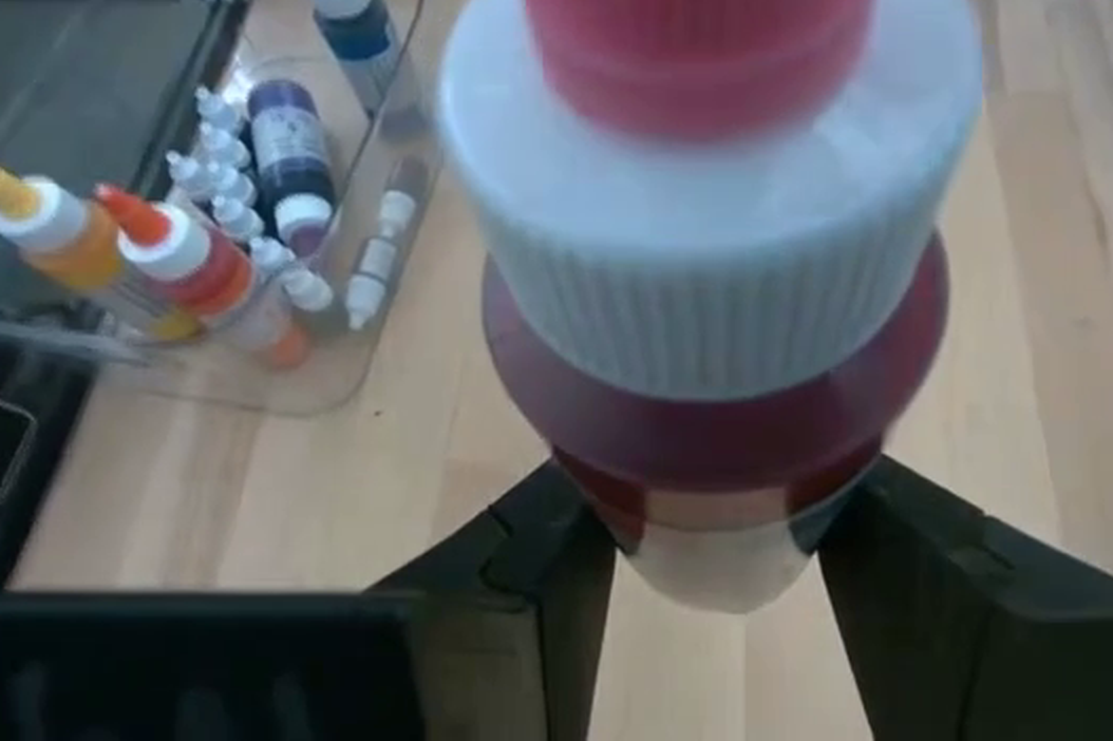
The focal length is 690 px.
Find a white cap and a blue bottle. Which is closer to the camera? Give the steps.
White cap: at (172, 258), depth ≈ 26.0 cm
Blue bottle: at (355, 24), depth ≈ 32.9 cm
Compare the depths: 26.0 < 32.9
Closer: white cap
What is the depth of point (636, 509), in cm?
6.3
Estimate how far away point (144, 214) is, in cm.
25.1
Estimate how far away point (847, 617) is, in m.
0.094
